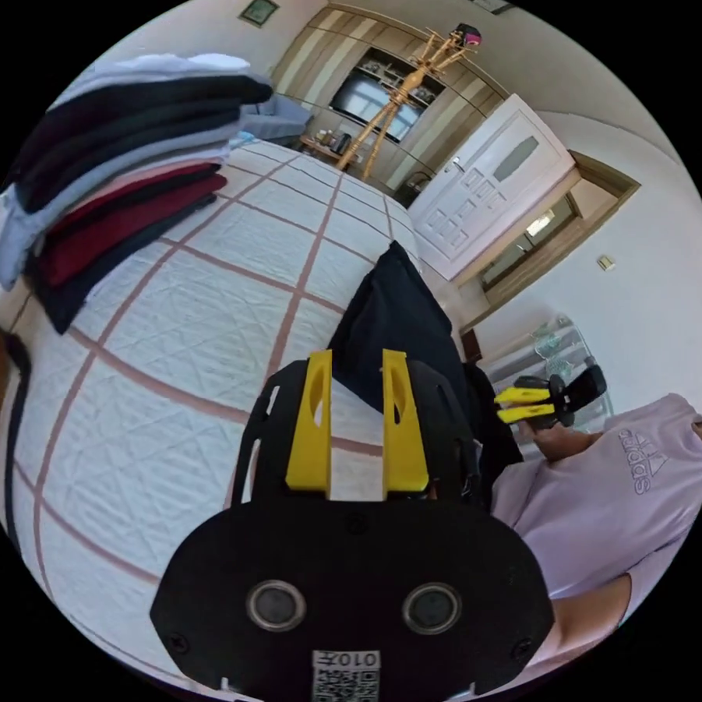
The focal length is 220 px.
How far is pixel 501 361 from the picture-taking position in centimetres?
119.7

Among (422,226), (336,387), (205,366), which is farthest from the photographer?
(422,226)

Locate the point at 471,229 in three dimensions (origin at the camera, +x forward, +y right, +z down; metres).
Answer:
(1.831, 1.226, -1.235)

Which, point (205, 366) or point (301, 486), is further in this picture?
point (205, 366)

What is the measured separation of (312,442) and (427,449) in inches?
1.61

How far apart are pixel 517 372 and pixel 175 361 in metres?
1.524

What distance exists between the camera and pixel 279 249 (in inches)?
12.33

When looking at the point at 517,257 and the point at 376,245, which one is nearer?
the point at 376,245

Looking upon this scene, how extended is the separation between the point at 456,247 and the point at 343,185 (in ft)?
6.172

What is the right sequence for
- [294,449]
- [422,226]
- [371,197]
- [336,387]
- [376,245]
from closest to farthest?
[294,449]
[336,387]
[376,245]
[371,197]
[422,226]

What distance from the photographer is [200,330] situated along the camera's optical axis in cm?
19.7

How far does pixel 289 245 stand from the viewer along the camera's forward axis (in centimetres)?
33.1

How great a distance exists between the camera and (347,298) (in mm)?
330

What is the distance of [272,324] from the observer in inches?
9.58

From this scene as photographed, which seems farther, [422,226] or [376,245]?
[422,226]

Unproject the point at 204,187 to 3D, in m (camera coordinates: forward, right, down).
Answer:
(0.231, -0.221, -0.251)

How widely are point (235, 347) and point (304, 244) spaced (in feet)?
0.762

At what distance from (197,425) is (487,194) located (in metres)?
2.493

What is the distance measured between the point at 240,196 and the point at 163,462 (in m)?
0.460

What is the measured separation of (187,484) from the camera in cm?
12.8

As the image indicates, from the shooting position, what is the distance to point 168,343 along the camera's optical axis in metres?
0.173

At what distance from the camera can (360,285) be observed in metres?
0.347

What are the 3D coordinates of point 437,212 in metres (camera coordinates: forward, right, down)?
(1.810, 0.852, -1.363)
